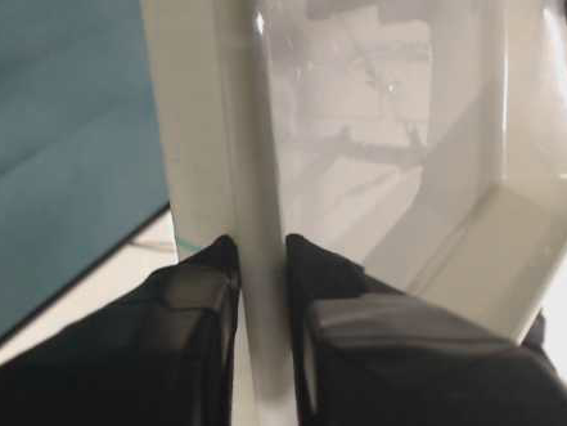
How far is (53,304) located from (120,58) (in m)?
0.243

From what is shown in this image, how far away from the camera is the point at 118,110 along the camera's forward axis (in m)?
0.794

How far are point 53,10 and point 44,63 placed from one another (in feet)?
0.150

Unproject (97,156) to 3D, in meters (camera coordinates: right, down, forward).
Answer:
(-0.178, -0.054, 0.778)

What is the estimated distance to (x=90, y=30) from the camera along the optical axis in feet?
2.427

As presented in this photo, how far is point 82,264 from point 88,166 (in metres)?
0.095

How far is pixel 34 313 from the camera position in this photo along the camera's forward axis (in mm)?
748

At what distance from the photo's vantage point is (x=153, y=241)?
882 mm

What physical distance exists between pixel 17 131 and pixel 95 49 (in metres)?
0.119

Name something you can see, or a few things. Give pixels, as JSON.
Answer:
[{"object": "case", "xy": [360, 110]}]

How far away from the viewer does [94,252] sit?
797 mm

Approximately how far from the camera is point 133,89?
2.651 ft

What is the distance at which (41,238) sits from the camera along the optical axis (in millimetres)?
729

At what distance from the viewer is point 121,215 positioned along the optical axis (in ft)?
2.713

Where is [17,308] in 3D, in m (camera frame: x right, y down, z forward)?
(-0.235, 0.084, 0.716)
